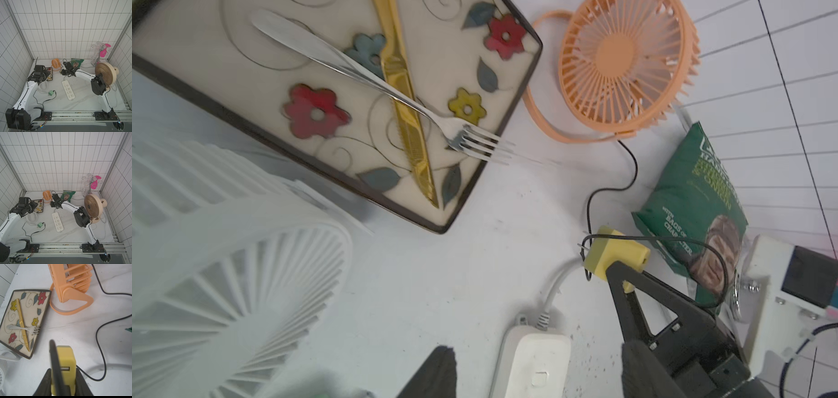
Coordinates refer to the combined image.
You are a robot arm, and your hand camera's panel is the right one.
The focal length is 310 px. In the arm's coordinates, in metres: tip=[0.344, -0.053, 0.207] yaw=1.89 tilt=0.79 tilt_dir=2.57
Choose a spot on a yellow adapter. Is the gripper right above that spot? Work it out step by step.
Yellow adapter: at (615, 256)
Spot straight below the gripper: (375, 248)
Gap right in the image ≈ 0.151 m
Gap up in the image ≈ -0.007 m
Image right, in the arm's axes = (cos(yaw), sin(yaw)) = (cos(1.89), sin(1.89)) = (-0.314, 0.949)
Image up, in the arm's axes = (-sin(yaw), cos(yaw)) = (-0.949, -0.314)
Move = gap right * image right + gap up * image up = 0.151 * (-0.314, 0.949) + (-0.007) * (-0.949, -0.314) = (-0.041, 0.145) m
New position = tip + move = (0.344, -0.053) + (-0.041, 0.145) = (0.303, 0.092) m
Distance to move = sqrt((-0.041)^2 + 0.145^2) = 0.151 m
Lined up (within 0.02 m)? 0.151 >= 0.02, so no
